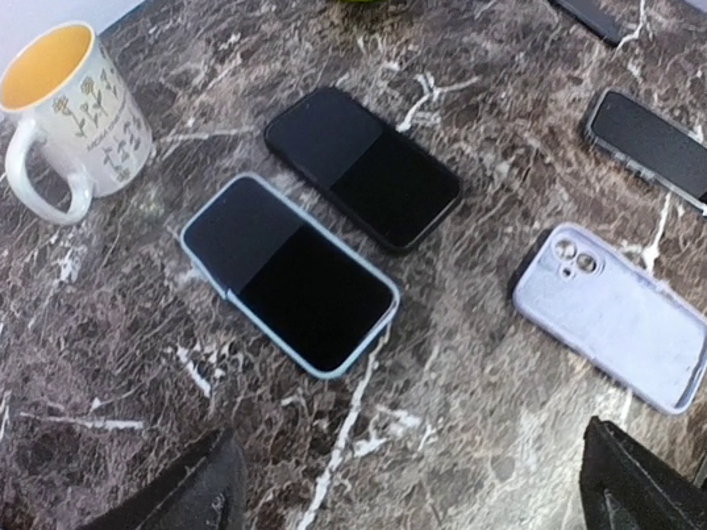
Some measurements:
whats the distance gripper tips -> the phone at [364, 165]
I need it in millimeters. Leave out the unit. 250
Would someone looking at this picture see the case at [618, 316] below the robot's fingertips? no
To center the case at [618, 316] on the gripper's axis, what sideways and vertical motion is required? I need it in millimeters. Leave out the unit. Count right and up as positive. [144, -90]
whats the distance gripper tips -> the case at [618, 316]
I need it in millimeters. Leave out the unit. 239
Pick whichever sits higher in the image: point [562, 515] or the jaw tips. the jaw tips
